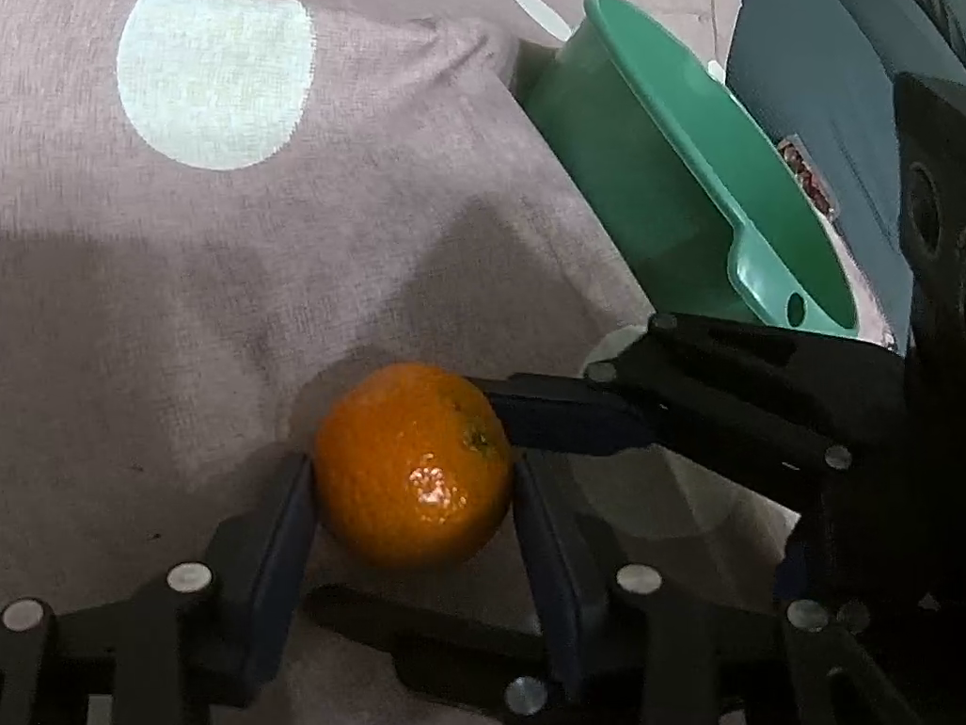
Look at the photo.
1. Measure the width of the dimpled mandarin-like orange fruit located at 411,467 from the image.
Somewhere near 4.0 cm.
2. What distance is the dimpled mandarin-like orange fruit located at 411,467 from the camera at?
The depth is 10.4 cm.
